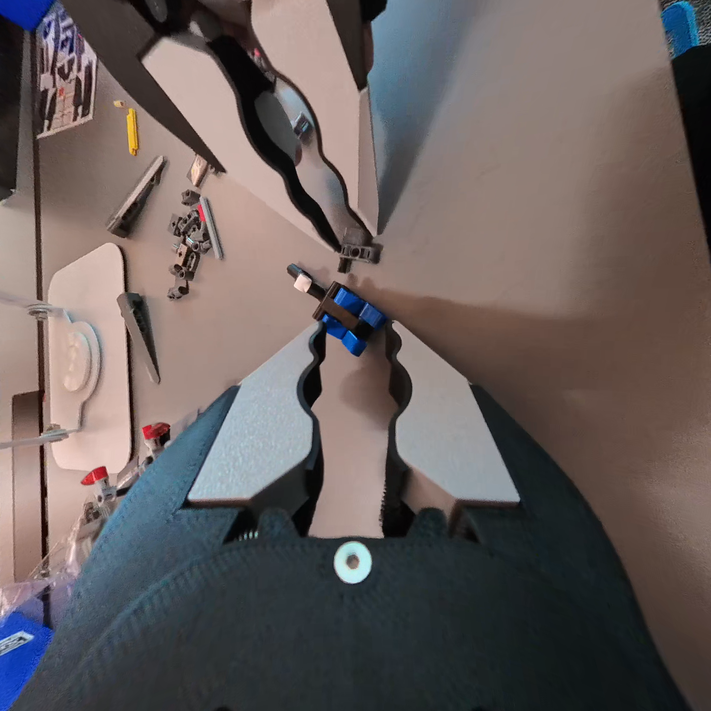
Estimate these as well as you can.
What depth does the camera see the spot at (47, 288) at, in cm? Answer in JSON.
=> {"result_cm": 37.3}
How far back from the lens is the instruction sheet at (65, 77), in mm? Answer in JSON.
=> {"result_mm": 358}
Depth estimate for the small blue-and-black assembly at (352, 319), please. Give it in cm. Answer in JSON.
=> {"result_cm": 15.7}
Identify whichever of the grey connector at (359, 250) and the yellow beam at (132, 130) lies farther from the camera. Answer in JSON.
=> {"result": "yellow beam"}
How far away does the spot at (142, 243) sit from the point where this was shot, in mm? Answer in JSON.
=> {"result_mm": 277}
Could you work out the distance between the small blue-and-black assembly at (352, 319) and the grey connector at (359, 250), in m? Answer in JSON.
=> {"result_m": 0.040}
